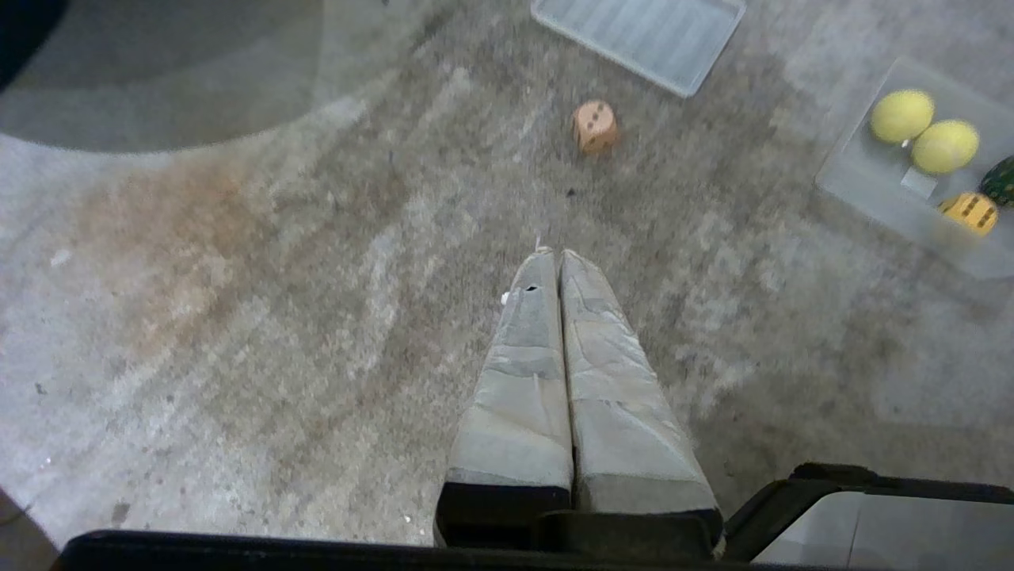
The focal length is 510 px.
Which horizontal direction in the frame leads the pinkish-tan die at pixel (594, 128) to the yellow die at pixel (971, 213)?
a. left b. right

b

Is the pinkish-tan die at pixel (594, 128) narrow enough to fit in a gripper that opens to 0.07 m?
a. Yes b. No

a

